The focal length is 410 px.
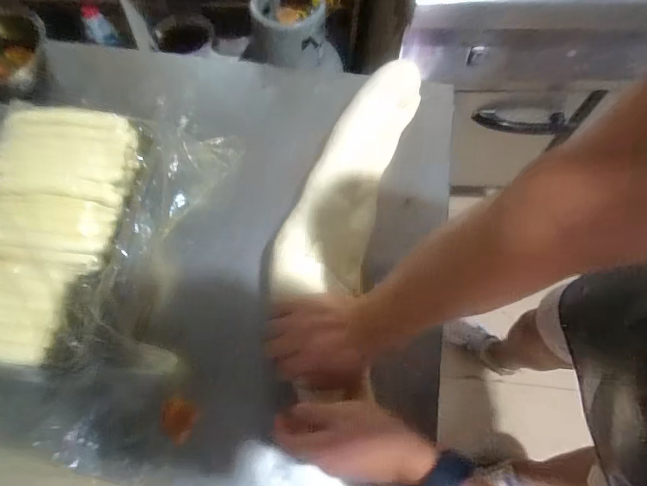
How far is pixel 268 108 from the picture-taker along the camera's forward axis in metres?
0.70

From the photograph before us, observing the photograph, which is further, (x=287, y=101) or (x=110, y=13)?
(x=110, y=13)

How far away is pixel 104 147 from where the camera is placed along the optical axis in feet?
1.73

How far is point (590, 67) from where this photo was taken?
1025 mm

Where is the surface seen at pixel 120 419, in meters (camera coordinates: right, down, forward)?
(-0.255, 0.220, 0.471)

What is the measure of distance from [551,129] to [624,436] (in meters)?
0.84

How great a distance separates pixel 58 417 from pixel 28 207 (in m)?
0.27

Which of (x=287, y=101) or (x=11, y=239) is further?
(x=287, y=101)

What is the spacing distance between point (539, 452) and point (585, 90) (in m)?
0.95

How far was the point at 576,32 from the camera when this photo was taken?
94.8 cm

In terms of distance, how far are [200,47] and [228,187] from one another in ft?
4.01

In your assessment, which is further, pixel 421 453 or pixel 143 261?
pixel 143 261

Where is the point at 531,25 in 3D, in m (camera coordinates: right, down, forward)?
(0.411, -0.441, 0.924)

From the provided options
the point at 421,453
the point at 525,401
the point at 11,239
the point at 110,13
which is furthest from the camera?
the point at 110,13

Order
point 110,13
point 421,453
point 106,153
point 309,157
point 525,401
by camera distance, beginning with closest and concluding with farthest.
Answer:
point 421,453, point 106,153, point 309,157, point 525,401, point 110,13

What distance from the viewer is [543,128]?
3.827 feet

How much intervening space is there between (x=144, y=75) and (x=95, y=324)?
0.47 meters

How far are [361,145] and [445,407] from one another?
0.96 metres

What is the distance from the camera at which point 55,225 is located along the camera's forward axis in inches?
18.68

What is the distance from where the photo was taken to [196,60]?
0.73m

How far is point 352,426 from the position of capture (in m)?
0.39

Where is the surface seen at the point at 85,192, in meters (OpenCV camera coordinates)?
(-0.312, -0.066, 0.497)

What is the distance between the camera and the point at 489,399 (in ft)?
4.18
